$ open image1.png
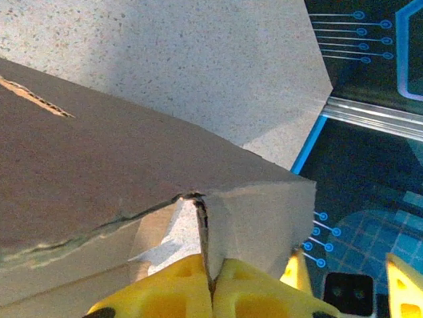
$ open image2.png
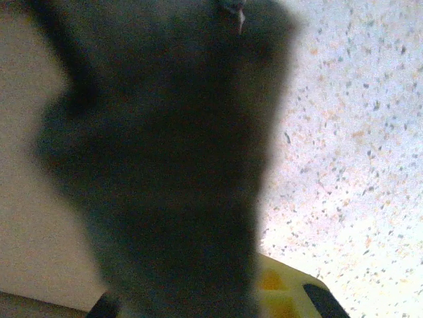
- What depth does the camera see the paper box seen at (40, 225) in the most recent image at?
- 218 mm
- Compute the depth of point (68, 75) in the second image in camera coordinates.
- 187 mm
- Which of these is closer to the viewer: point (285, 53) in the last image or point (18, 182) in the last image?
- point (285, 53) in the last image
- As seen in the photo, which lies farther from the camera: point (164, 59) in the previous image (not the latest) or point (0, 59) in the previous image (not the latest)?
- point (164, 59) in the previous image (not the latest)
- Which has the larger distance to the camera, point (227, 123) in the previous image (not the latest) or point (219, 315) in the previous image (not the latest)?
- point (227, 123) in the previous image (not the latest)
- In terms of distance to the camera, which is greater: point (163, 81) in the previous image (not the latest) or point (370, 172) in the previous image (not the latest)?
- point (370, 172) in the previous image (not the latest)
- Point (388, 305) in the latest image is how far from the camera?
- 185 mm
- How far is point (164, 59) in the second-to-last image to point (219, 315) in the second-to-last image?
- 329 mm
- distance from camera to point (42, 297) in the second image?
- 227 mm
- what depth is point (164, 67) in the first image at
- 356 mm
